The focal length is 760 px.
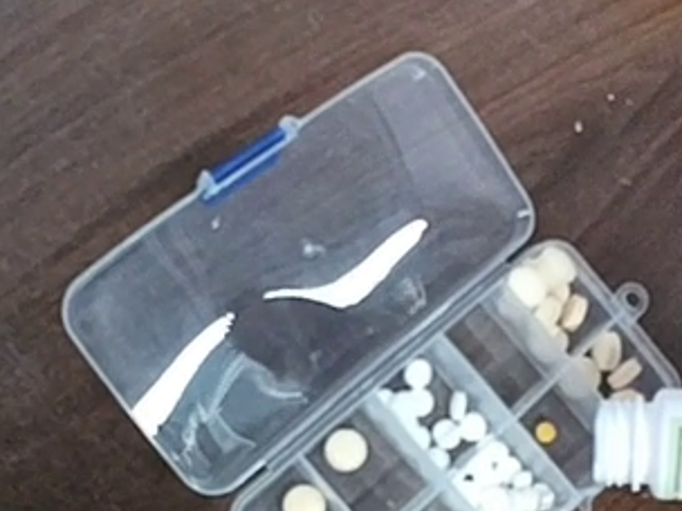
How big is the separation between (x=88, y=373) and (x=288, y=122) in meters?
0.088

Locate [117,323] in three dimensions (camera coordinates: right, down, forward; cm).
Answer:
(-5.8, 1.7, 19.2)

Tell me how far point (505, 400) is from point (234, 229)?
0.307 ft

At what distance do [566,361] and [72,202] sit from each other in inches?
6.05

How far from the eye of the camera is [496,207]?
235 mm

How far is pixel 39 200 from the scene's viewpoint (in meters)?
0.218

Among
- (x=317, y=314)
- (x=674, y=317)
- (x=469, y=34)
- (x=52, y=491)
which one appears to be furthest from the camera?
(x=469, y=34)

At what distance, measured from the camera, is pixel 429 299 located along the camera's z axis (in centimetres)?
22.5

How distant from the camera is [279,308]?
21.4cm

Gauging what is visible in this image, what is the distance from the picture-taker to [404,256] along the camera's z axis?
0.749 feet

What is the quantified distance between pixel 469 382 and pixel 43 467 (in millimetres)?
121

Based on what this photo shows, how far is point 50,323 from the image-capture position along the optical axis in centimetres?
20.5

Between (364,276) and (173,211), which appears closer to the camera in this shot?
(173,211)

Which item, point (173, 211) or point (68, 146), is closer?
point (173, 211)

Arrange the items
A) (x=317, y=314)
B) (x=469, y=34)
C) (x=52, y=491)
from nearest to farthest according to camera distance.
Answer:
(x=52, y=491)
(x=317, y=314)
(x=469, y=34)

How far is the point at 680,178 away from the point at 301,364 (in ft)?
0.512

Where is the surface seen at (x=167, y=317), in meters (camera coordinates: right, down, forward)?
(-0.048, 0.016, 0.204)

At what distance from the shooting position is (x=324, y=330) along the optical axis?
215 millimetres

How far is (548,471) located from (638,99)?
0.149 metres

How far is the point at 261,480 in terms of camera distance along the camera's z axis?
189 millimetres

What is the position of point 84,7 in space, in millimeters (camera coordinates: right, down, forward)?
(-89, -89, 246)

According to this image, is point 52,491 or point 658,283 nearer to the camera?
point 52,491

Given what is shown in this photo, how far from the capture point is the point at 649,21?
285 millimetres
